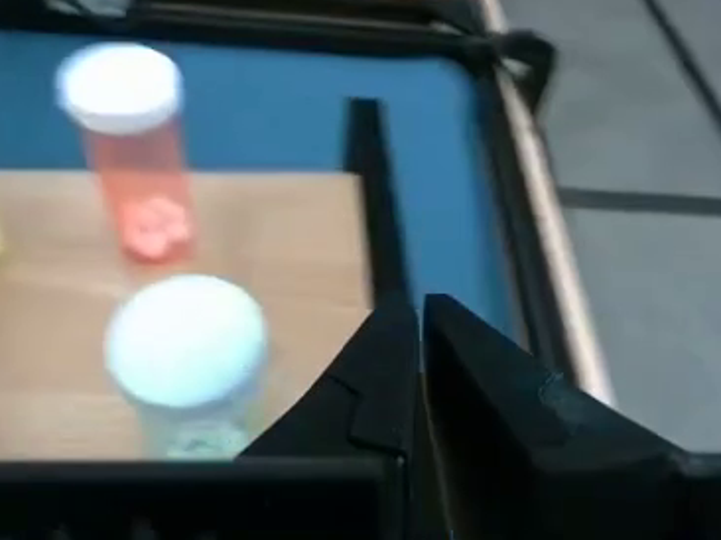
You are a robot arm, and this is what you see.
Q: Work out how far the white cap at pixel (x=119, y=81) is from the camera's viewpoint. (Unit: mm)
A: 154mm or so.
Q: Determine the physical width of the white cap at pixel (x=119, y=81). (Unit: mm)
A: 28mm
